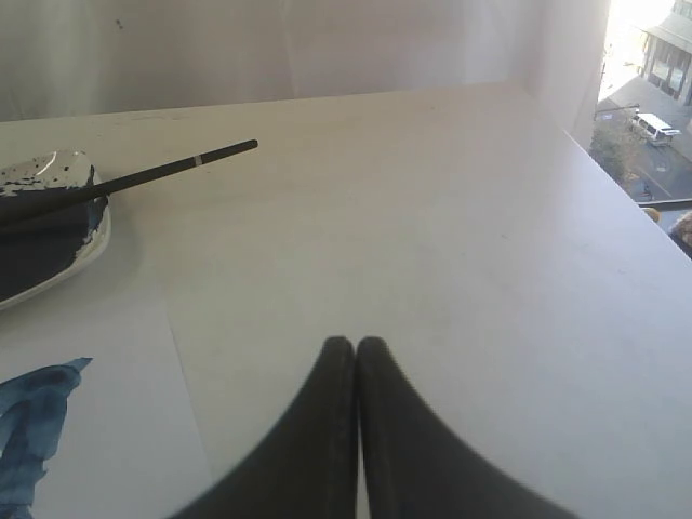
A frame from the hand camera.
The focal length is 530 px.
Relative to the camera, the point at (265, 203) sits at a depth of 19 inches.
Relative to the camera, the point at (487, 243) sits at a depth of 17 inches.
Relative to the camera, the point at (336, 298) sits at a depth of 15 inches.
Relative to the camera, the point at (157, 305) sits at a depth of 15 inches.
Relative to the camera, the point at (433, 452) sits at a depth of 3 inches.
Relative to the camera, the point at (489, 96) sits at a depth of 27 inches.
